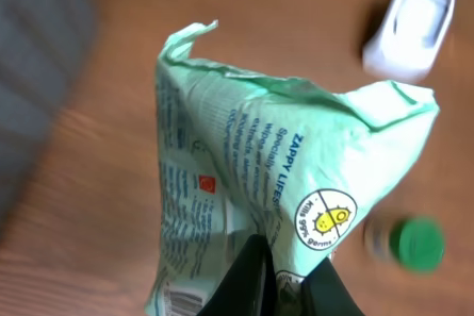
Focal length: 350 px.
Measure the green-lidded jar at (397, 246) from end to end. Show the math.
Physical size ~ 9.8 cm
Edge pixels: (368, 248), (444, 243)
Size in pixels = sqrt((444 - 368)**2 + (248 - 243)**2) = 76 px
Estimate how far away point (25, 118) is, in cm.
36.1
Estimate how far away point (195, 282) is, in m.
0.137
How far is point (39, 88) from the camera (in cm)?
36.8
